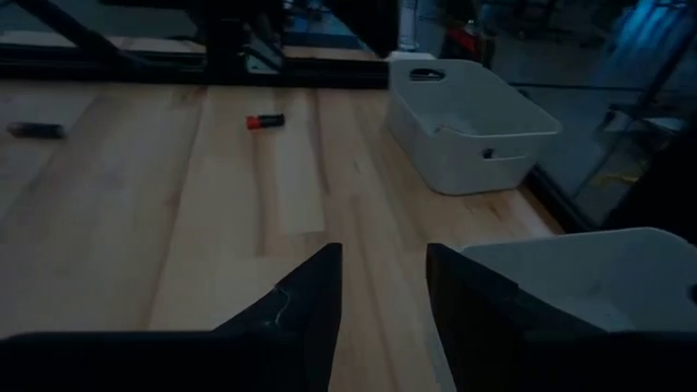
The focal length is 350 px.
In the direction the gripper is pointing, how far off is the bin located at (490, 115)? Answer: 38.2 cm
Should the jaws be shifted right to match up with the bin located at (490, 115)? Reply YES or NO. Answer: YES
